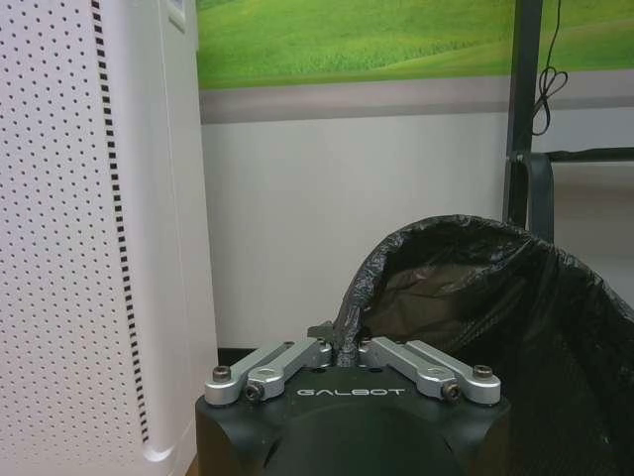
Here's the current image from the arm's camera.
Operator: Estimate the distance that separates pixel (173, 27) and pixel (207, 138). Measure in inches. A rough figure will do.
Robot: 16 inches
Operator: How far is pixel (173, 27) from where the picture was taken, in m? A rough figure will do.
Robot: 0.64 meters
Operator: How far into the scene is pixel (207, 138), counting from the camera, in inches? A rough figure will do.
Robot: 40 inches
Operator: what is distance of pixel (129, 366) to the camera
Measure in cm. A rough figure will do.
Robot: 56 centimeters
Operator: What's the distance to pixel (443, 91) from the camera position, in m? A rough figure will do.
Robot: 0.95 meters
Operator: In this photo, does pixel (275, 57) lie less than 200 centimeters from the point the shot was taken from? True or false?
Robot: true
